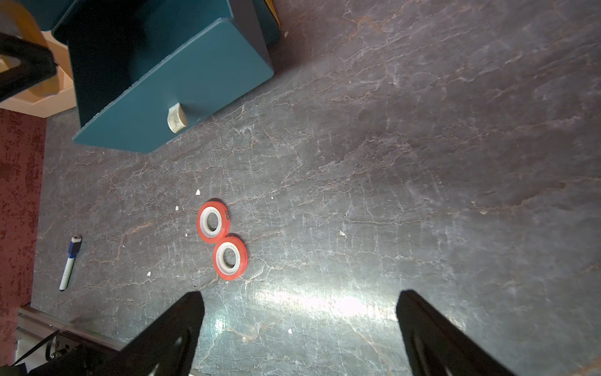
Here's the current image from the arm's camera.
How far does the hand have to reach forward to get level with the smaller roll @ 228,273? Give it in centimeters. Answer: ~13.8 centimeters
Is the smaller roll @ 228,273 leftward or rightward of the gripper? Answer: left
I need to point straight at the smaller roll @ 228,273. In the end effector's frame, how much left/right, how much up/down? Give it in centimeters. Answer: left: 9.2 centimeters, down: 13.7 centimeters
